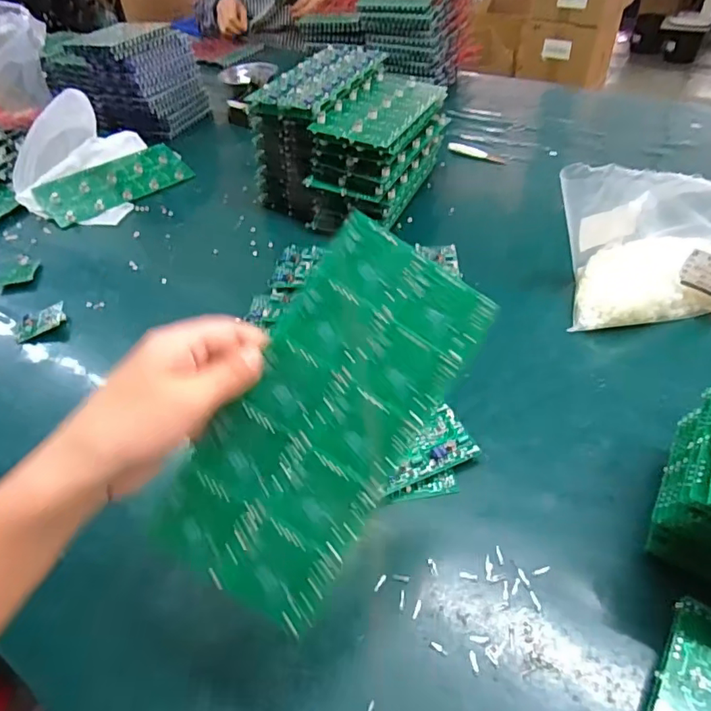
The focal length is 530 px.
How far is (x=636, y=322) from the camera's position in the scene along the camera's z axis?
22.15 inches

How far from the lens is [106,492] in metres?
0.259

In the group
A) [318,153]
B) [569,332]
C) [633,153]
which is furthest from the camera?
[633,153]

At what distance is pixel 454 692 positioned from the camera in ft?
1.092

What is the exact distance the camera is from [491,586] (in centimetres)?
37.9

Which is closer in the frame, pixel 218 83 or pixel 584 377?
pixel 584 377

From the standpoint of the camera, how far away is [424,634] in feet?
1.172

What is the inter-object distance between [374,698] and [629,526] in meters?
0.227

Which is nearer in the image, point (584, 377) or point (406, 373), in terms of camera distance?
point (406, 373)

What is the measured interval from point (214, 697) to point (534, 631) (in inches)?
8.46

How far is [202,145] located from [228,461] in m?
0.928

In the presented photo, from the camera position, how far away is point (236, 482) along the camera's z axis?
29.9 cm

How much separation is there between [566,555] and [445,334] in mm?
205

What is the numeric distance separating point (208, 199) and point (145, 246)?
0.499ft

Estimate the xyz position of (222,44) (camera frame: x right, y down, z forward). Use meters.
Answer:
(-0.371, -0.871, 1.471)

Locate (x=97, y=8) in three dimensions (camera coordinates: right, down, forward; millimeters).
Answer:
(-743, -997, 1511)

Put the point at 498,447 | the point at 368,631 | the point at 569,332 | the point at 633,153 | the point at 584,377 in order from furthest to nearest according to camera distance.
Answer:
1. the point at 633,153
2. the point at 569,332
3. the point at 584,377
4. the point at 498,447
5. the point at 368,631

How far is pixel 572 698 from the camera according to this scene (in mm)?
327

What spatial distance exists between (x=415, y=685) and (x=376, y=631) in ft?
0.134

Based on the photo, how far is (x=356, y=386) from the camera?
313 millimetres

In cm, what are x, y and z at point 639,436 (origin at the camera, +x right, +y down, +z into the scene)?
(24.6, 7.0, 45.5)

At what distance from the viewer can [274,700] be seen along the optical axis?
333mm

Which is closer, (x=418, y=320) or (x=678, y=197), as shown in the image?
(x=418, y=320)
